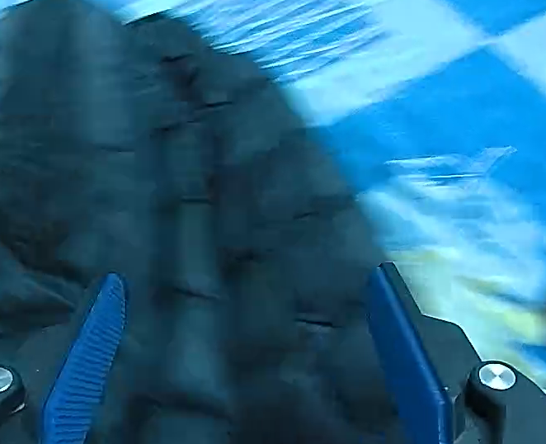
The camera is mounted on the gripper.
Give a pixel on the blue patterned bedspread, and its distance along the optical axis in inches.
column 447, row 63, 10.7 in

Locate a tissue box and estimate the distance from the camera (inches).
Not in the image

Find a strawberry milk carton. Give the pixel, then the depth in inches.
Not found

